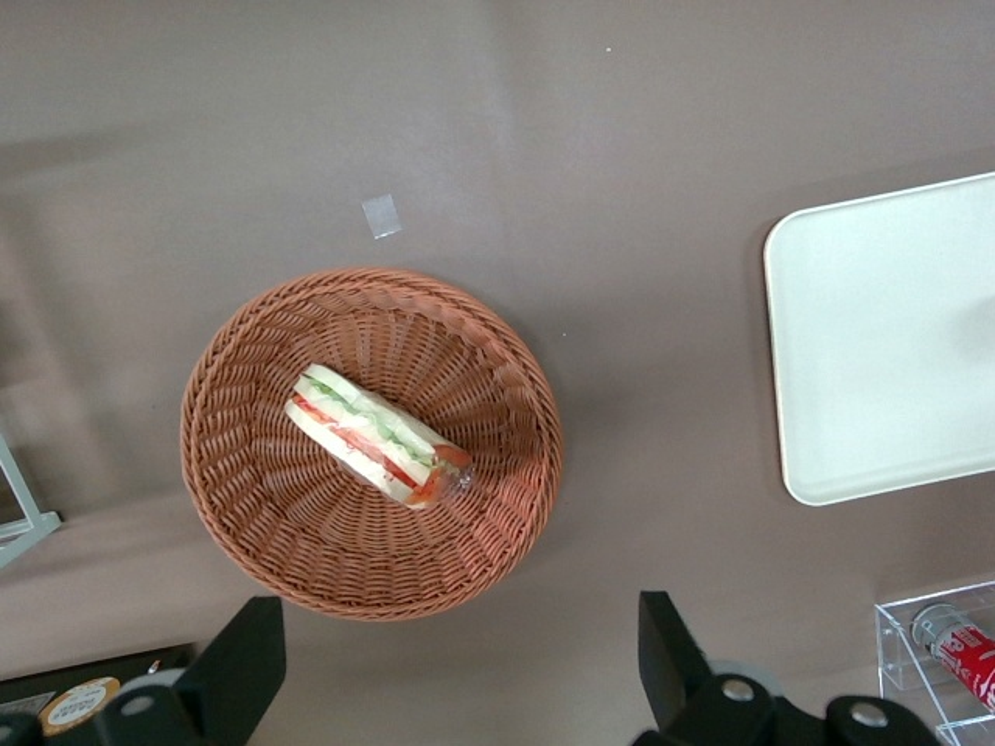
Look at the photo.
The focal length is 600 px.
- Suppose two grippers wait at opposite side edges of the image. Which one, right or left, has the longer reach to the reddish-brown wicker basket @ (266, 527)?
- Right.
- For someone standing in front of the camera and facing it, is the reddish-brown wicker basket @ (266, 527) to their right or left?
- Right.
